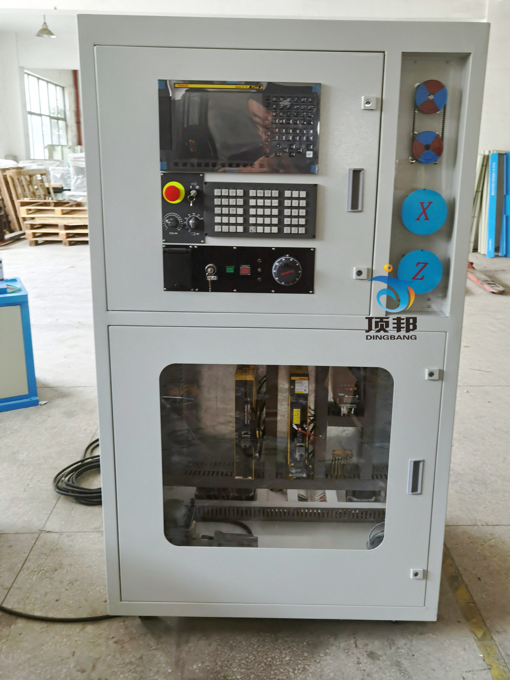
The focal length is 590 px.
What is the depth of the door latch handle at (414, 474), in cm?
170.4
